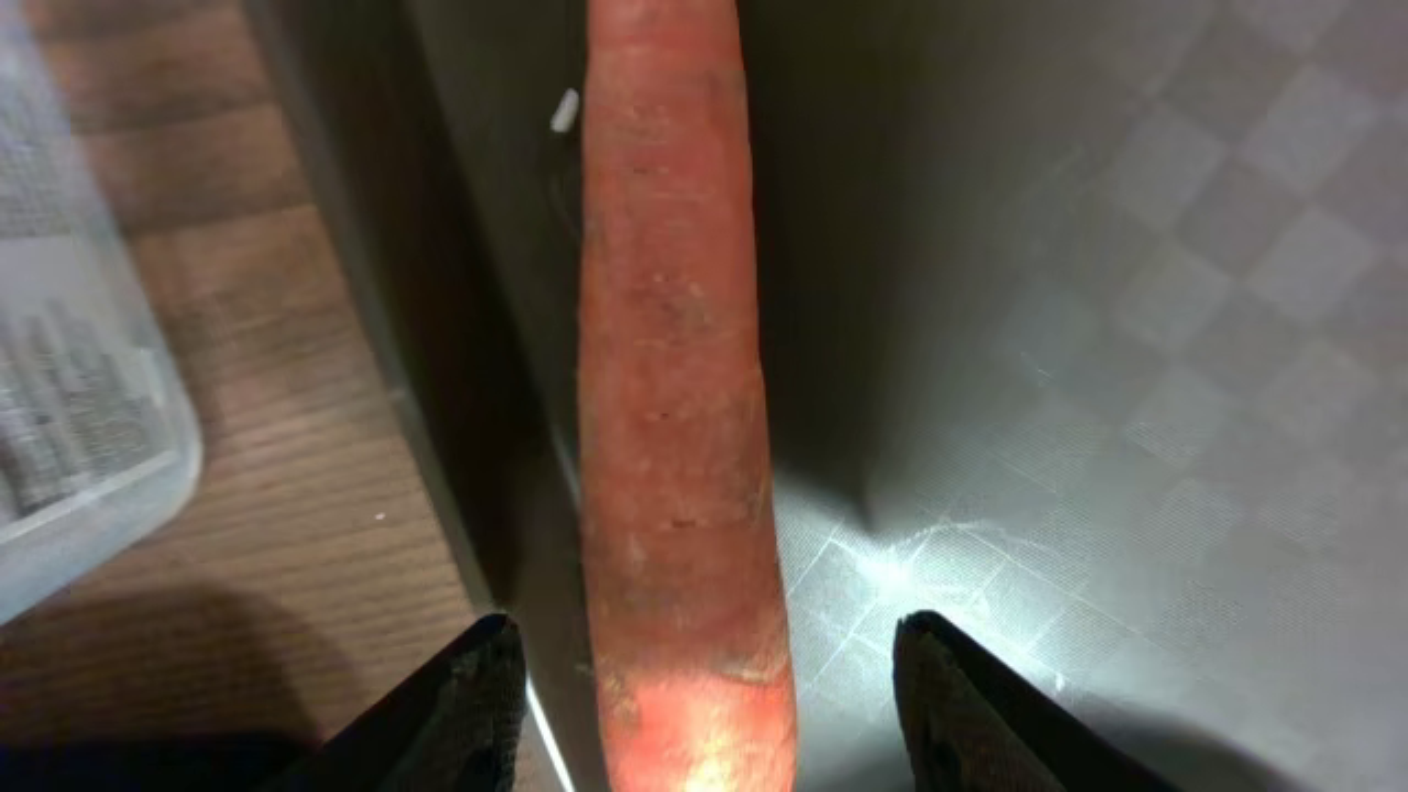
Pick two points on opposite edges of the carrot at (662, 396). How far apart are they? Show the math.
True size ≈ 2.3 cm
Opposite edges: (580, 403), (762, 389)
Size in pixels = √((762 - 580)² + (403 - 389)²) = 183 px
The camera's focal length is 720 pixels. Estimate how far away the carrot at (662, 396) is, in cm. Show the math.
Depth = focal length · true size / size in pixels = 720 · 2.3 / 183 = 9.0 cm
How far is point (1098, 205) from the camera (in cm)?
9.5
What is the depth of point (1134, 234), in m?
0.095
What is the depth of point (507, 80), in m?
0.098
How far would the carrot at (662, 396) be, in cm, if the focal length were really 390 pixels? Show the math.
Depth = focal length · true size / size in pixels = 390 · 2.3 / 183 = 4.9 cm
